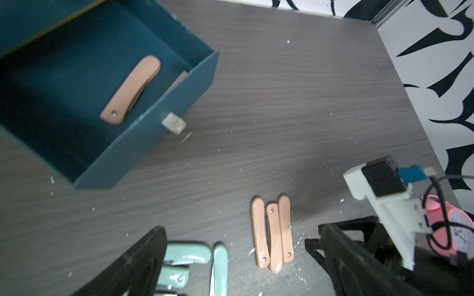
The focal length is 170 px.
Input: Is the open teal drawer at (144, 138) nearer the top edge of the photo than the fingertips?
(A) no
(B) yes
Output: B
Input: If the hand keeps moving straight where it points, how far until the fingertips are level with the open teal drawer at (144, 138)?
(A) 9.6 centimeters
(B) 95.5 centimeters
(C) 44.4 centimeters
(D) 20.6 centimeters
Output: A
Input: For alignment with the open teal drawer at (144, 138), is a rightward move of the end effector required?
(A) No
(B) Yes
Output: A
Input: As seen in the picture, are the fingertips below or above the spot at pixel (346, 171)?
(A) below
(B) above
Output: A
